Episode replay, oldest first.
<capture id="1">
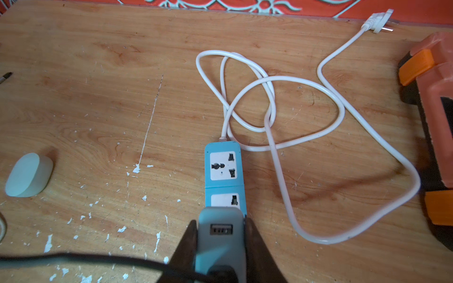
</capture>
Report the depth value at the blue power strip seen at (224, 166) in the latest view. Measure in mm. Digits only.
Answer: 203
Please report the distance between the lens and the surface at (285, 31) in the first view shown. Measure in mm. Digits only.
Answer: 330
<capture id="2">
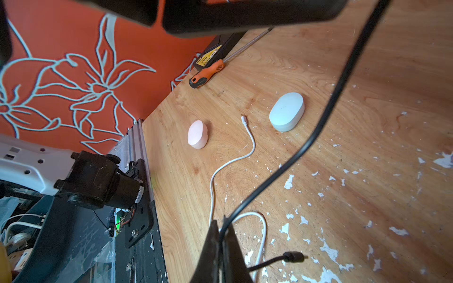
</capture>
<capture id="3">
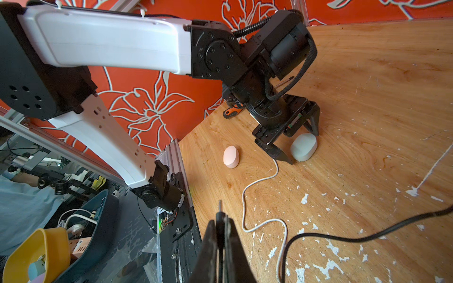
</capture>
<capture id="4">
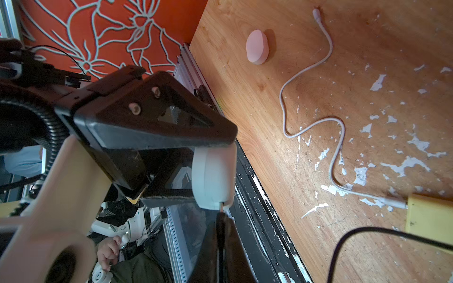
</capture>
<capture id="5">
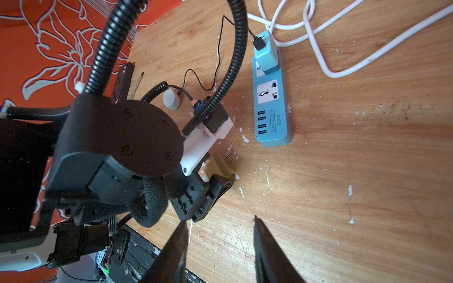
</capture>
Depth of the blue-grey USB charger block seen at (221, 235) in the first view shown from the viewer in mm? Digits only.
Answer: 81
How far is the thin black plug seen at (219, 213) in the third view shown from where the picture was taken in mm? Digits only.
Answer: 93
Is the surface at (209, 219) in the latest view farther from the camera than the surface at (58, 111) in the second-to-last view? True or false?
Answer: true
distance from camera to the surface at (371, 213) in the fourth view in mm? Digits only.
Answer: 199
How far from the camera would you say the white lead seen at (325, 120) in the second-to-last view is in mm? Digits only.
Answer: 235
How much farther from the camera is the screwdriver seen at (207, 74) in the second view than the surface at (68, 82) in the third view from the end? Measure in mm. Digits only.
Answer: 224
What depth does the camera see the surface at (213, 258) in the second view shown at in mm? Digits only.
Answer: 67
